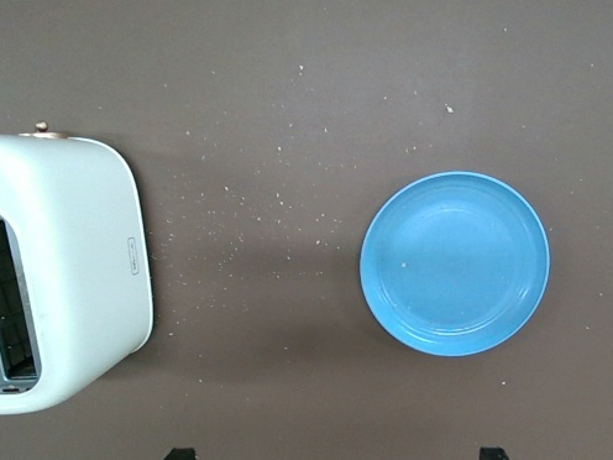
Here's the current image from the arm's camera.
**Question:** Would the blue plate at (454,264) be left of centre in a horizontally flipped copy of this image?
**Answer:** yes

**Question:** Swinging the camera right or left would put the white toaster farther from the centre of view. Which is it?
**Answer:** right

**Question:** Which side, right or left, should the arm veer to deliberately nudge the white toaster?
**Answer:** left

